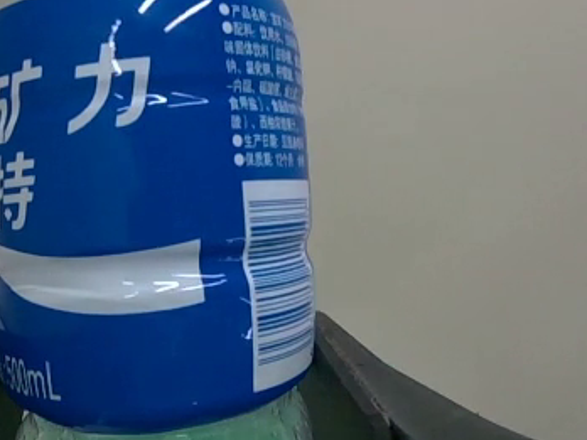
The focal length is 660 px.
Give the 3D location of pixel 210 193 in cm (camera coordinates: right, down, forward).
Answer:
(-1.3, -0.4, 10.0)

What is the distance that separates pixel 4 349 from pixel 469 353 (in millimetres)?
591

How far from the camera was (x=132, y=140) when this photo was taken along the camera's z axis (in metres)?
0.096

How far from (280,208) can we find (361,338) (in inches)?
22.91

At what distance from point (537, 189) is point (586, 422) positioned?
0.233 m

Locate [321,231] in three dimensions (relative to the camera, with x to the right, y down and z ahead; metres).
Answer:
(0.024, 0.012, 0.642)

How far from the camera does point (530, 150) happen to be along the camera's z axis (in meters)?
0.560

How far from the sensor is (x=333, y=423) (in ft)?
0.373

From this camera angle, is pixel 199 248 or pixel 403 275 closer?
pixel 199 248

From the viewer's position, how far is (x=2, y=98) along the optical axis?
0.101 m

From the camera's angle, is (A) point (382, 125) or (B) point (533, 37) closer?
(B) point (533, 37)

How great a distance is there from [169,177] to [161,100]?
12 millimetres

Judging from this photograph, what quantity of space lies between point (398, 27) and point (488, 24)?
0.214 ft

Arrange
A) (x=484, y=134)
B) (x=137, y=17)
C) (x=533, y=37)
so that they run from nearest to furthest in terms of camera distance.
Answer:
(x=137, y=17)
(x=533, y=37)
(x=484, y=134)

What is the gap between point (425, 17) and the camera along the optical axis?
1.779 ft

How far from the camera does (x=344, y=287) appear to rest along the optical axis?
65.8cm

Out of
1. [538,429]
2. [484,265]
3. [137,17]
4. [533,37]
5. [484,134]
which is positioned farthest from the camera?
[538,429]

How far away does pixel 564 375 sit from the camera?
631mm

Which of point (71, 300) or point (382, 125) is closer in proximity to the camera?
point (71, 300)

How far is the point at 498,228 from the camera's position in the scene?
1.946 ft

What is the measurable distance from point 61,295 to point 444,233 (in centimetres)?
53.7

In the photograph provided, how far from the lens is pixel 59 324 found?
0.323 ft

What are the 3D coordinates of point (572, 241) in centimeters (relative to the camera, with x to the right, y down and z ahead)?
(22.4, 1.9, 57.9)
